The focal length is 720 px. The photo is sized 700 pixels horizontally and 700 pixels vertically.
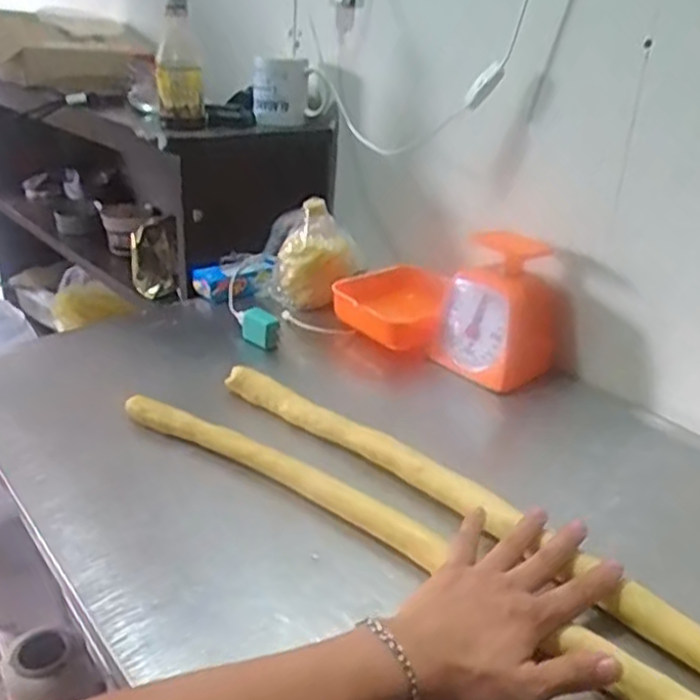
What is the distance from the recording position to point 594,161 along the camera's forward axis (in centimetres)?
84.3

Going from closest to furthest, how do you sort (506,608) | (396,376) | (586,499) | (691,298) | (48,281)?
(506,608) < (586,499) < (691,298) < (396,376) < (48,281)

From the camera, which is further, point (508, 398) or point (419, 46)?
point (419, 46)

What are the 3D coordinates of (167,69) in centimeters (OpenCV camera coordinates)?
(-24.1, -37.1, 95.7)

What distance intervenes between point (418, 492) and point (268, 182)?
622 millimetres

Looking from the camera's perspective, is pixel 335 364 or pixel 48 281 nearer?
pixel 335 364

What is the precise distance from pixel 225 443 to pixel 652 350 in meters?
0.476

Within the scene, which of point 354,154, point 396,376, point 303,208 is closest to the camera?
point 396,376

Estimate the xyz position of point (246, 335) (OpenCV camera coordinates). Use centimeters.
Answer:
(-13.3, -1.9, 92.9)

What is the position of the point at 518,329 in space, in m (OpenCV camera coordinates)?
(0.194, -0.024, 0.832)

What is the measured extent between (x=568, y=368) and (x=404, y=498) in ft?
1.068

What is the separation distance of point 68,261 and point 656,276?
128.5 centimetres

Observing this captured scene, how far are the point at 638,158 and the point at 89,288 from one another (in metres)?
1.208

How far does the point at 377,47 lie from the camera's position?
1.005 meters

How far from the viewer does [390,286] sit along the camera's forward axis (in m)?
1.018

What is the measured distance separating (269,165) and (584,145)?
0.479m

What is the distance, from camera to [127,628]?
1.704ft

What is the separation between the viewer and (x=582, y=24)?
76.0cm

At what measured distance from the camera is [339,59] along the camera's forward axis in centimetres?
104.9

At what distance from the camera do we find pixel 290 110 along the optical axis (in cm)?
108.7

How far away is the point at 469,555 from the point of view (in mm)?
556

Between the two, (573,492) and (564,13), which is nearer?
(573,492)

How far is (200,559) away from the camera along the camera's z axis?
1.863ft
